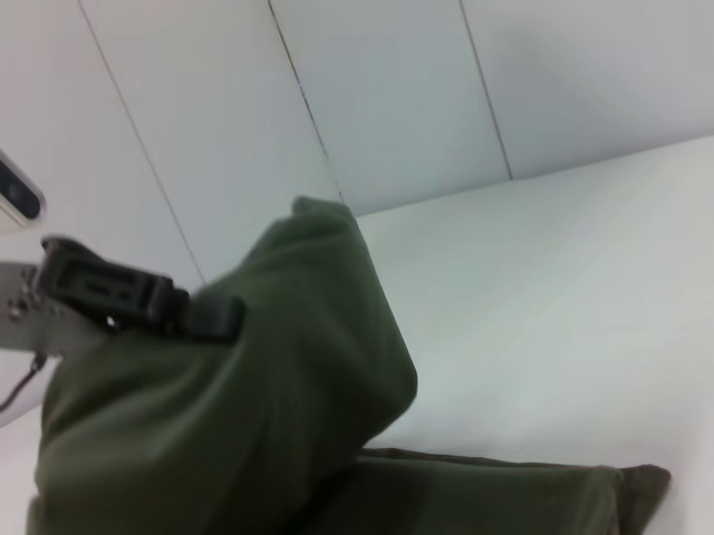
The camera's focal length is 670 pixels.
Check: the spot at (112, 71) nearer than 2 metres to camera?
Yes.

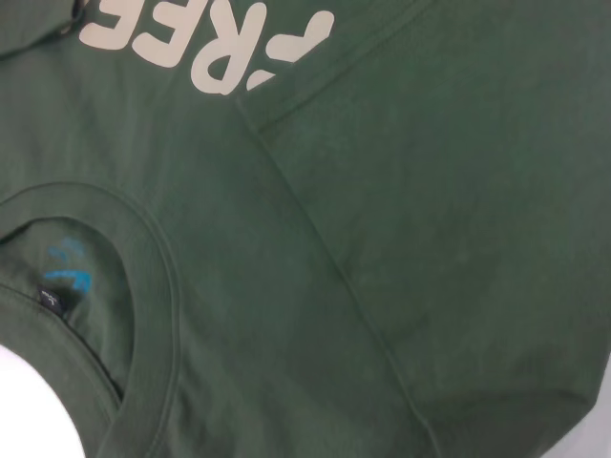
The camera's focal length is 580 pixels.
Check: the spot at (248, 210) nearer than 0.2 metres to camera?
No.

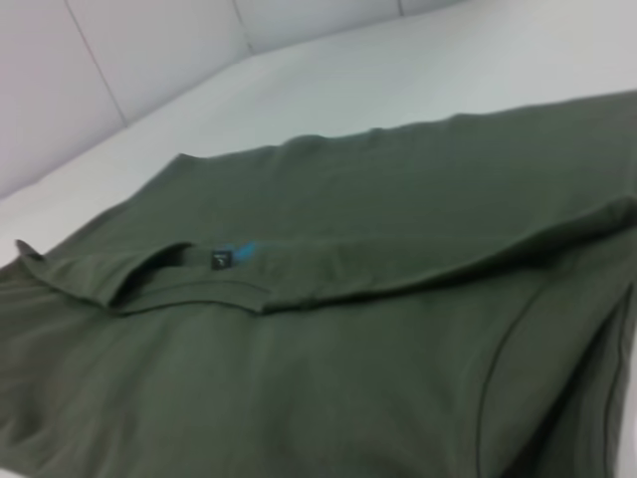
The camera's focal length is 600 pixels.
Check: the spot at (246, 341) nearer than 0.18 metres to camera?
No.

